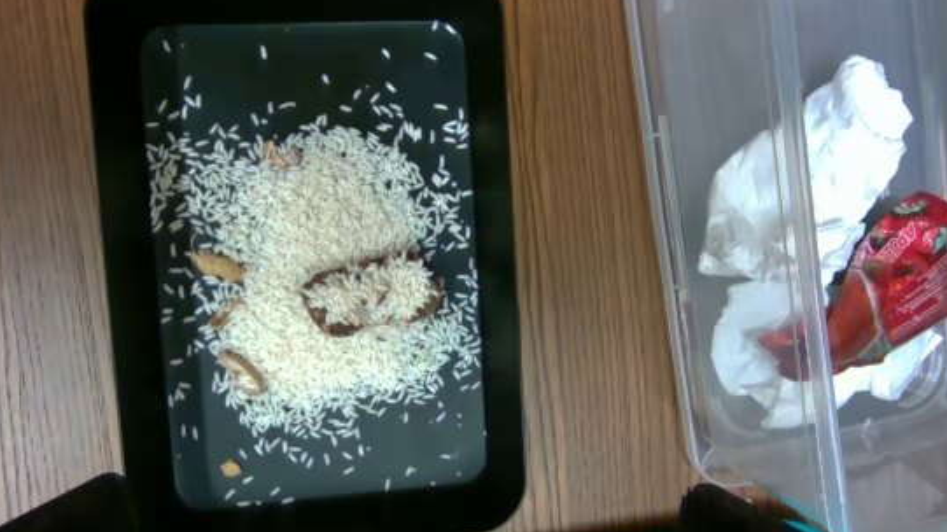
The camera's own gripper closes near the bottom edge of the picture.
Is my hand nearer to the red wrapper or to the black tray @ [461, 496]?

black tray

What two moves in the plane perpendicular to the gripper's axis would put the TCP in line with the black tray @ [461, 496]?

2.8 cm right, then 15.9 cm down

